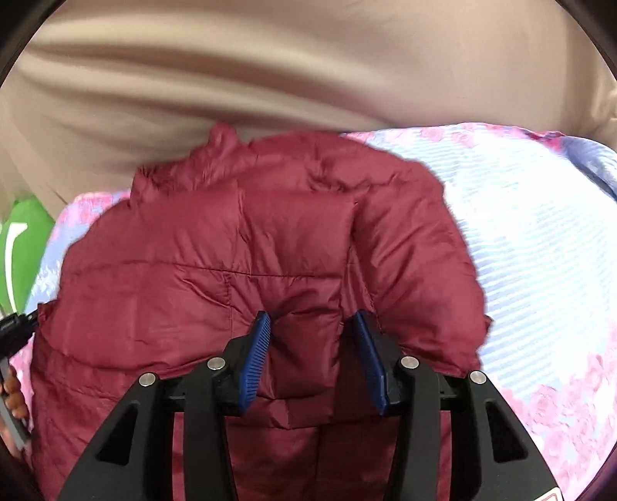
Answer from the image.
<question>What depth does the camera see the surface at (313,120) at?
A. 46 centimetres
B. 25 centimetres</question>
<answer>B</answer>
<question>distance from camera to the surface at (126,127)?
A. 45 centimetres
B. 11 centimetres
C. 92 centimetres
D. 22 centimetres</question>
<answer>D</answer>
<question>How far away does the surface at (434,309) sit from the point where this was shot?
A. 10 centimetres
B. 6 centimetres
C. 4 centimetres</question>
<answer>A</answer>
<question>Does the surface at (450,199) appear closer to the camera than the surface at (388,390) in this picture?
A. No
B. Yes</question>
<answer>A</answer>
<question>Which one is closer to the lens, the surface at (426,402) or the surface at (425,210), in this image?
A. the surface at (426,402)
B. the surface at (425,210)</question>
<answer>A</answer>
<question>What's the 3D distance the surface at (450,199) to the surface at (426,402)?
A. 10 centimetres
B. 6 centimetres
C. 17 centimetres</question>
<answer>C</answer>
<question>Kindly provide the distance between the surface at (126,127) and the surface at (388,390).
A. 60 centimetres
B. 39 centimetres
C. 25 centimetres</question>
<answer>B</answer>
